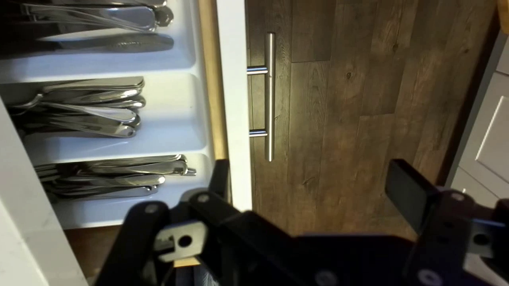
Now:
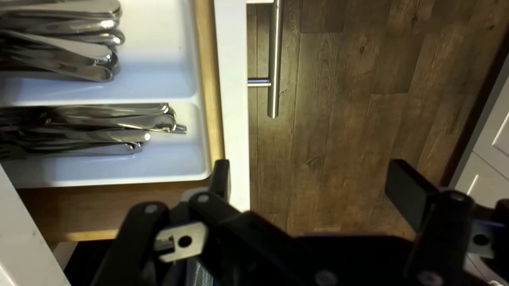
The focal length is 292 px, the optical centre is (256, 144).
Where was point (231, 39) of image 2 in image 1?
[237, 114]
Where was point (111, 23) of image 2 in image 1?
[135, 92]
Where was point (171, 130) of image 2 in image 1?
[183, 173]
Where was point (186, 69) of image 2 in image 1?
[196, 122]
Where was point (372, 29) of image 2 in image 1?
[357, 58]
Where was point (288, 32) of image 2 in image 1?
[280, 63]
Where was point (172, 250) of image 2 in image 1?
on the gripper
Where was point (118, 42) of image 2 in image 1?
[140, 105]
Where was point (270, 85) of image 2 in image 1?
[267, 134]
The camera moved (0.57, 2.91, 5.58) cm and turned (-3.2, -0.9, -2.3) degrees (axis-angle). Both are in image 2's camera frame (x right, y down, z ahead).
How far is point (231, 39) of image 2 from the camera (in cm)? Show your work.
In image 1: (237, 114)
Lens distortion: small
With the camera's turn undone = (237, 114) rotated by (3.2, 0.9, 2.3) degrees = (243, 97)
Shift in y = 97 - 39 = 58 px
Pixels from centre = 97 - 144 = -47 px
Depth = (focal length * move down - pixels from centre * move ahead) / shift = (292 * 2.91 - (-47) * 5.58) / 58 = (849.72 - (-262.26)) / 58 = 1111.98 / 58 = 19.2 cm
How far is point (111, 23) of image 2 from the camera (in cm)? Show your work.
In image 1: (135, 92)
Lens distortion: small
With the camera's turn undone = (135, 92) rotated by (3.2, 0.9, 2.3) degrees = (141, 71)
Shift in y = 71 - 23 = 48 px
Pixels from centre = 71 - 144 = -73 px
Depth = (focal length * move down - pixels from centre * move ahead) / shift = (292 * 2.91 - (-73) * 5.58) / 48 = (849.72 - (-407.34)) / 48 = 1257.06 / 48 = 26.2 cm
